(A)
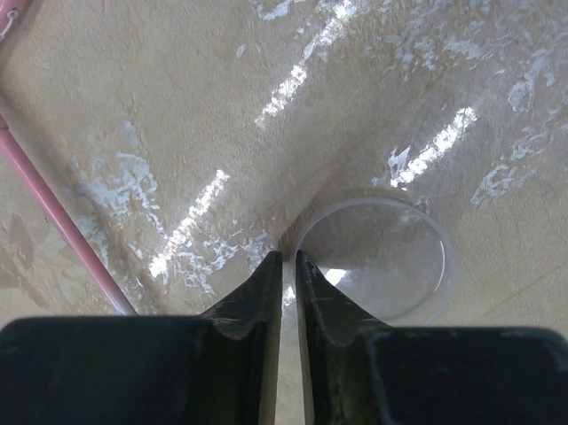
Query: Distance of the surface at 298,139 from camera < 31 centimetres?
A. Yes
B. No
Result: A.
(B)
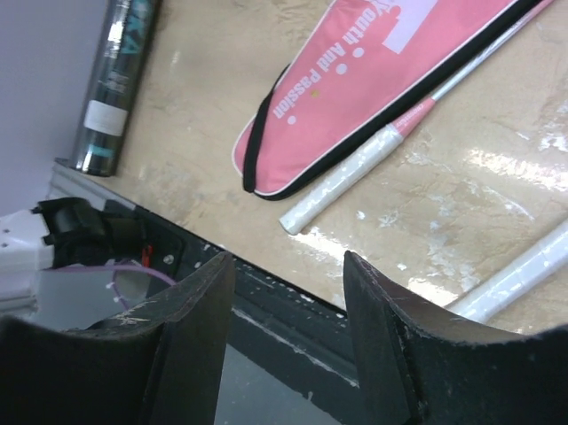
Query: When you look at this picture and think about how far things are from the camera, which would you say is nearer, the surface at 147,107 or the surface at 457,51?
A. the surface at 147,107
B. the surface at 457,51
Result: B.
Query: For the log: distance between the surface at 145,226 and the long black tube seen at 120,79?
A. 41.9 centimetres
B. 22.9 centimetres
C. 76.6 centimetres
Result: B.
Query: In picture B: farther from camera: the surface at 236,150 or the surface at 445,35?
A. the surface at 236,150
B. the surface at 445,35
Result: A.
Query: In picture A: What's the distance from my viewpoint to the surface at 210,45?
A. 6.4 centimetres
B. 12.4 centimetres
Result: B.
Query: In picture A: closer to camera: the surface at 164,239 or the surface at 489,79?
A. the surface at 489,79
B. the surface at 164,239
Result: A.
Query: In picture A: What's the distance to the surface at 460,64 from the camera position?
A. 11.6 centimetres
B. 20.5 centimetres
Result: A.
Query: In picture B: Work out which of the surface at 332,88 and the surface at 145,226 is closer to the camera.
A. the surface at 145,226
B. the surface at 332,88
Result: B.
